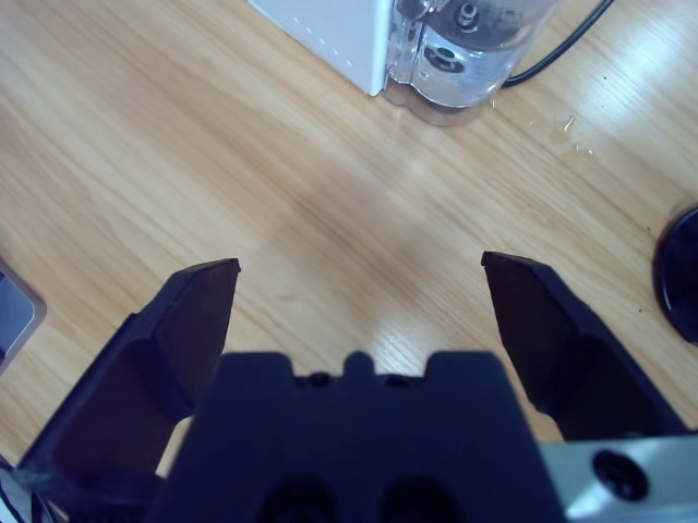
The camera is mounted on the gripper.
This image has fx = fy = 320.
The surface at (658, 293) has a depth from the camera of 9 in.
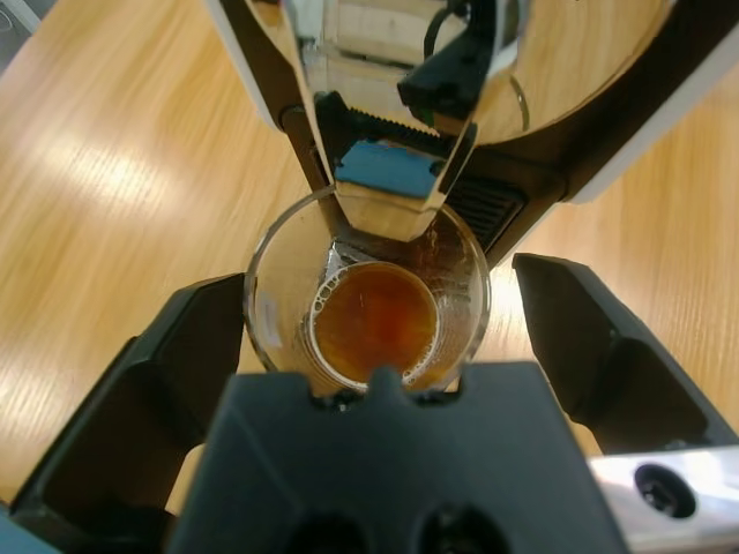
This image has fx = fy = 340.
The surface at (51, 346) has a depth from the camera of 8 in.
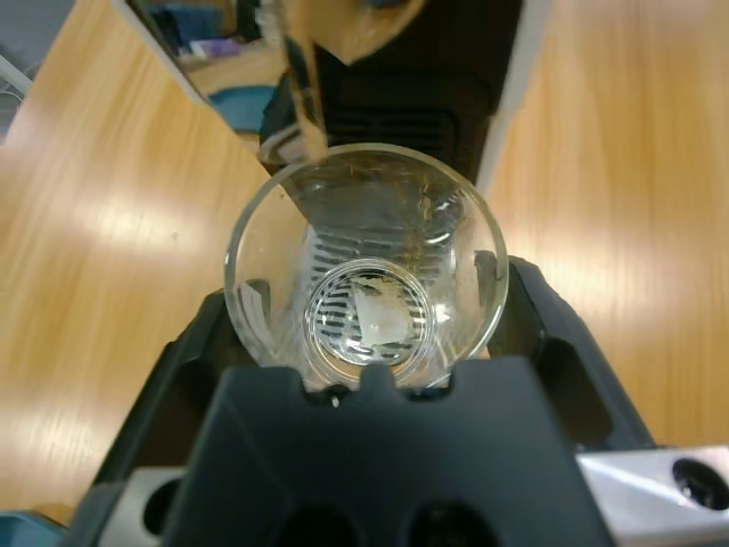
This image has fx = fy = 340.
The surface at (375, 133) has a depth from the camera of 4 in.
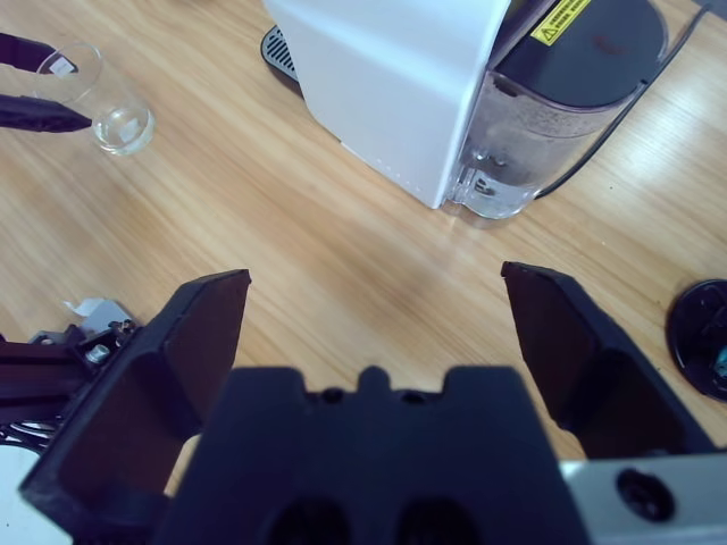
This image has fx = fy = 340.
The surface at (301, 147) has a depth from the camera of 14 in.
